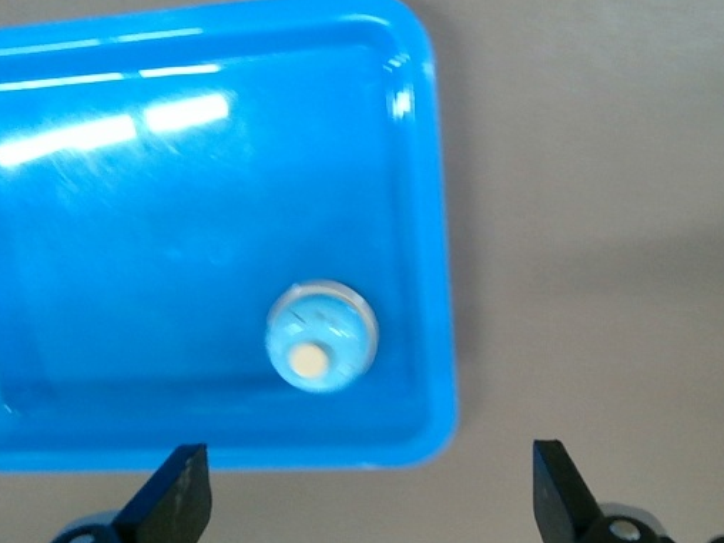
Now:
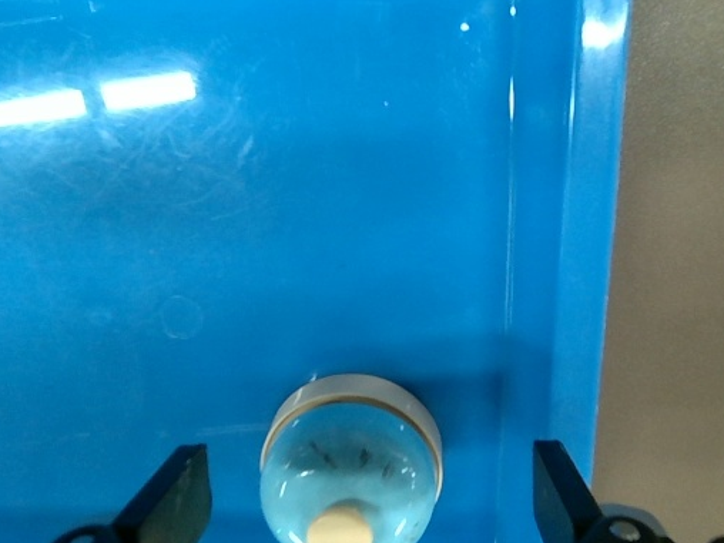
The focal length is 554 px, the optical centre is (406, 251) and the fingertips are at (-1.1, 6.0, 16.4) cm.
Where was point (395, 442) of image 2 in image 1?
[339, 311]
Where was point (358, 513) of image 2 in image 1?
[319, 348]
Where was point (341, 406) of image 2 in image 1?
[310, 296]
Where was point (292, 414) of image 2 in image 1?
[284, 302]
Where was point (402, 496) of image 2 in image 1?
[345, 341]
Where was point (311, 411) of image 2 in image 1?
[294, 299]
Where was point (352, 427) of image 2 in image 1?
[315, 304]
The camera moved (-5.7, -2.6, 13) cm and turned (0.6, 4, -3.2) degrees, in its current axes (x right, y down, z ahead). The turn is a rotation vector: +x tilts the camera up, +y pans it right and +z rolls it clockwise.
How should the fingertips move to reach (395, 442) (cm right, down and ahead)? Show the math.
Same point in image 1: (339, 311)
Lens distortion: small
Corrected for the turn = (339, 311) rotated by (-0.6, -4, 3.2) degrees = (296, 313)
Shift in y = 313 - 442 = -129 px
Pixels from centre = 313 - 251 = 62 px
Depth = (focal length × move down - pixels from centre × move ahead) / shift = (554 × (-2.6) - 62 × 13) / (-129) = (-1440.4 - 806) / (-129) = -2246.4 / (-129) = 17.4 cm
Right of the camera = (x - centre x) × depth / focal length = (395 - 406) × 17.4 / 554 = -0.3 cm
Down from the camera = (y - centre y) × depth / focal length = (442 - 251) × 17.4 / 554 = 6.0 cm
From the fingertips = (right, down, depth) - fingertips = (-0.3, 6.0, 17.4) - (-1.1, 6.0, 16.4) = (0.8, 0.0, 1.0) cm
Between the fingers? maybe
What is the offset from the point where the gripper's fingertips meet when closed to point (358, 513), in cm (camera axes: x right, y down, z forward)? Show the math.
Same point in image 1: (319, 348)
Lens distortion: small
Corrected for the turn = (319, 348) rotated by (-0.6, -4, 3.2) degrees = (273, 349)
Shift in y = 349 - 513 = -164 px
Pixels from centre = 349 - 251 = 98 px
Depth = (focal length × move down - pixels from centre × move ahead) / shift = (554 × (-2.6) - 98 × 13) / (-164) = (-1440.4 - 1274) / (-164) = -2714.4 / (-164) = 16.6 cm
Right of the camera = (x - centre x) × depth / focal length = (358 - 406) × 16.6 / 554 = -1.4 cm
Down from the camera = (y - centre y) × depth / focal length = (513 - 251) × 16.6 / 554 = 7.9 cm
From the fingertips = (right, down, depth) - fingertips = (-1.4, 7.9, 16.6) - (-1.1, 6.0, 16.4) = (-0.3, 1.9, 0.2) cm
Between the fingers? no
